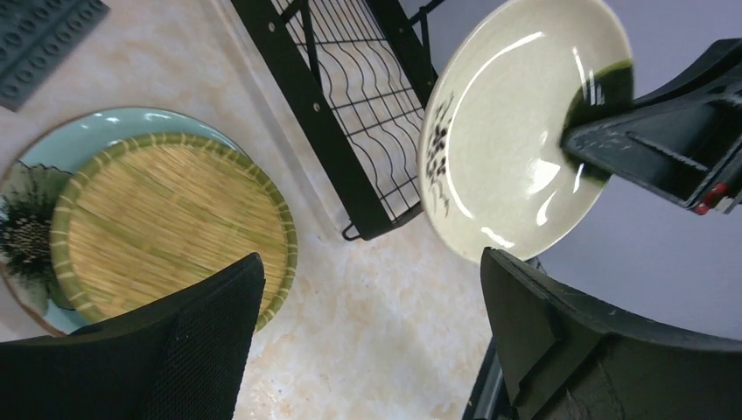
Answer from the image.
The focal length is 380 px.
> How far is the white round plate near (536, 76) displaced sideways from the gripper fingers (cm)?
Right 8.8 centimeters.
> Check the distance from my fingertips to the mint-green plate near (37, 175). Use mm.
249 millimeters.
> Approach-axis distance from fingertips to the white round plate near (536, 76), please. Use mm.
110 millimeters.
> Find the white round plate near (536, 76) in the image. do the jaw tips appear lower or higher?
Lower.
